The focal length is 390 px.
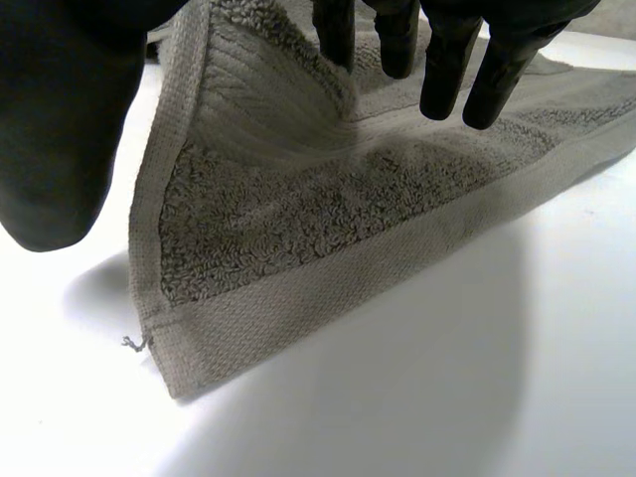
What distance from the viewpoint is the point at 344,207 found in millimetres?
140

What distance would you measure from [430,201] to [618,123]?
0.518ft

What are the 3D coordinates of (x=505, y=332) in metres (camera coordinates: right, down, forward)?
(0.054, 0.028, 0.110)

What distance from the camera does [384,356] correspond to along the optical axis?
0.337 feet

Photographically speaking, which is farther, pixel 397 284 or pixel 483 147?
pixel 483 147

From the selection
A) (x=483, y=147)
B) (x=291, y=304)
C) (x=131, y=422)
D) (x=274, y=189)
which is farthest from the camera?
(x=483, y=147)

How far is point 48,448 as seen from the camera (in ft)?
0.271

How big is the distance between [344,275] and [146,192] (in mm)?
61

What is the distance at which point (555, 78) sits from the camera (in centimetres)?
30.4

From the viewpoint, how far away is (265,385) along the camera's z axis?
0.095 metres

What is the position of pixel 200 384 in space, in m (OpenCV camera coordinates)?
(-0.027, 0.035, 0.092)

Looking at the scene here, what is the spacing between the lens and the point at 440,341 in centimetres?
10.7

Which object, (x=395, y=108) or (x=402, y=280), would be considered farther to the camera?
(x=395, y=108)

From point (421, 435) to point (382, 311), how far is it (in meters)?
0.035

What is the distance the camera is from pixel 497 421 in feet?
0.298

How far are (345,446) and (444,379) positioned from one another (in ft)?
0.101

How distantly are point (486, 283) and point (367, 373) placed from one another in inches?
2.08

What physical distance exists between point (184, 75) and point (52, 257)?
0.072 metres

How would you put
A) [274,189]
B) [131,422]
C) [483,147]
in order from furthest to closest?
[483,147] > [274,189] > [131,422]

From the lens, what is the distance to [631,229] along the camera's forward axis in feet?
0.508

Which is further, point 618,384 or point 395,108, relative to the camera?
point 395,108

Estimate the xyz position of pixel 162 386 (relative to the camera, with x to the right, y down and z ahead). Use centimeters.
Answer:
(-3.7, 3.6, 9.4)

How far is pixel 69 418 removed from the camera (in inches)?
3.43
